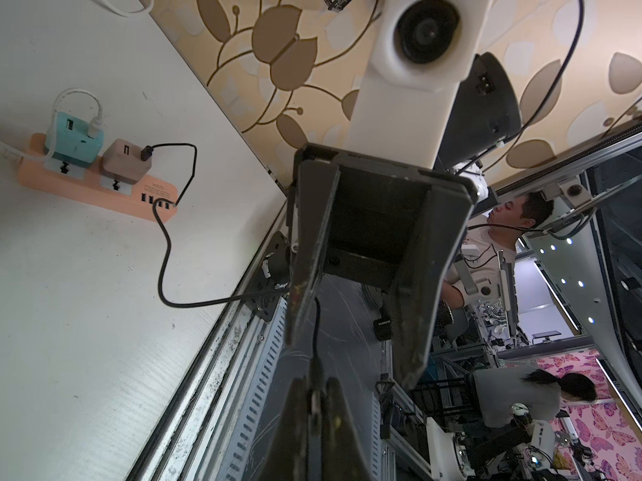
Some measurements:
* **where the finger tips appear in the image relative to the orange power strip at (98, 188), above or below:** below
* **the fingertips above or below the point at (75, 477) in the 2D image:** above
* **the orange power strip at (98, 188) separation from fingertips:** 14.0 inches
